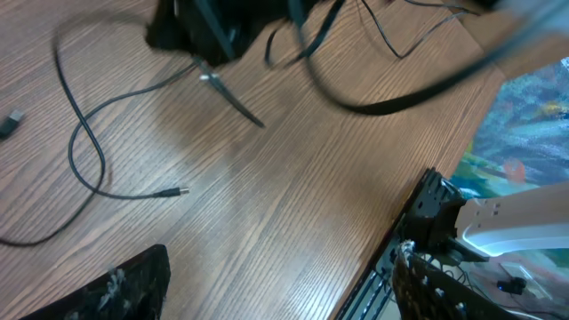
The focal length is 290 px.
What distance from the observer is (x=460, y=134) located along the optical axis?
2.171 feet

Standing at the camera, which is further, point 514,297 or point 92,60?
point 514,297

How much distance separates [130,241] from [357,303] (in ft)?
1.210

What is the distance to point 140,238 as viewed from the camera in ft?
1.315

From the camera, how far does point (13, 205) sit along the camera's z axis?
36.0cm

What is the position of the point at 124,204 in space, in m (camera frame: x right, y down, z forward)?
(-0.227, 0.061, 0.402)

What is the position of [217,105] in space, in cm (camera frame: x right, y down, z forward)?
(-11.2, -9.1, 47.5)

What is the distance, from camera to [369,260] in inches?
20.42

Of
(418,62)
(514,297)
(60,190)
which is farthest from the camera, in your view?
(514,297)

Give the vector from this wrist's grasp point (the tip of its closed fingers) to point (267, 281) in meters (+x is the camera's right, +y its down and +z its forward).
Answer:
(-0.028, 0.155, 0.355)

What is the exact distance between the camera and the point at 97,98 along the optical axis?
416 millimetres

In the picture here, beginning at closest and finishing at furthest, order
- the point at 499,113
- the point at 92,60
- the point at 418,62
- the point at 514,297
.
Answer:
the point at 92,60 → the point at 418,62 → the point at 499,113 → the point at 514,297

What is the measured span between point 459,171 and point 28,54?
1305 mm

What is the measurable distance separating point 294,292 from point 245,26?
40.0 cm

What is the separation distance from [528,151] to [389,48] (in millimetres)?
630

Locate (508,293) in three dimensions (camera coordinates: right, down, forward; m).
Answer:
(1.114, 0.668, 1.432)

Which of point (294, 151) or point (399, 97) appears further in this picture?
point (399, 97)

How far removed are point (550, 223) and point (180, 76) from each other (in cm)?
50.6

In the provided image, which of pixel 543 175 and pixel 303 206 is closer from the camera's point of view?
pixel 303 206

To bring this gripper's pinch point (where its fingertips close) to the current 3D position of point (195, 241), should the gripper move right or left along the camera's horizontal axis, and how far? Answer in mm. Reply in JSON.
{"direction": "left", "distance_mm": 132}

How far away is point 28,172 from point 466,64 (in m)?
0.893

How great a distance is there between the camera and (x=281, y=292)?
45.4 centimetres

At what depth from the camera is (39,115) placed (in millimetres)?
388

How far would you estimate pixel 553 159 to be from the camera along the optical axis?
33.86 inches

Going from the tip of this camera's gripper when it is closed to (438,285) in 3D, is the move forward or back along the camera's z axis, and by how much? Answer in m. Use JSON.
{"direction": "back", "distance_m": 0.025}

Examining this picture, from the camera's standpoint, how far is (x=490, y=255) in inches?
14.54

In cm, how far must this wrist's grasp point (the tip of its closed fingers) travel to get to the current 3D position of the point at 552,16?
18.3
